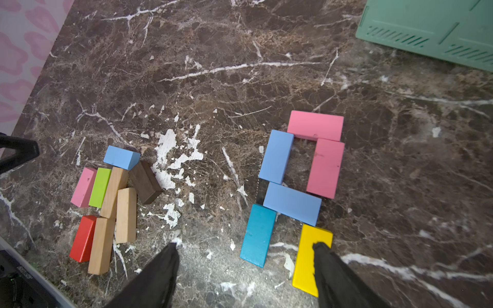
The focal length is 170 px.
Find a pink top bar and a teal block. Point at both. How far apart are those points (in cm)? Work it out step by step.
Pink top bar: at (315, 125), depth ≈ 20.8 cm
Teal block: at (258, 235), depth ≈ 20.2 cm
Gap in the image plane ≈ 13.9 cm
Depth gap = 20.8 - 20.2 = 0.6 cm
Distance = √(gap in the image plane² + depth gap²) = √(13.9² + 0.6²) = 13.9 cm
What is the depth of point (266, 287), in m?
0.202
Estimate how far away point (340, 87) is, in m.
0.224
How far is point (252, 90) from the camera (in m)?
0.260
